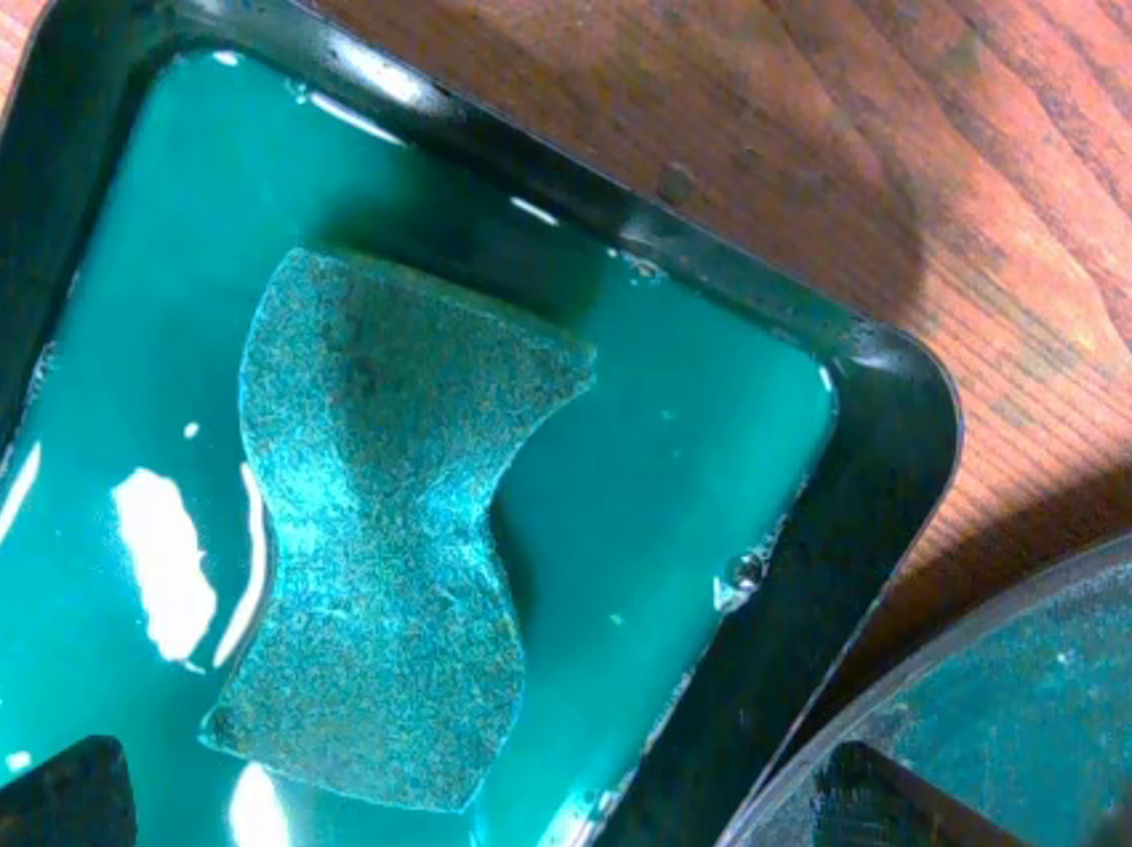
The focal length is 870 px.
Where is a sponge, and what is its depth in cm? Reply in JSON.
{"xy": [390, 520], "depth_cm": 18.4}
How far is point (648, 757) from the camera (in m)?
0.229
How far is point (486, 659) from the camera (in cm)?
19.6
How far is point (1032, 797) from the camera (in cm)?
24.5
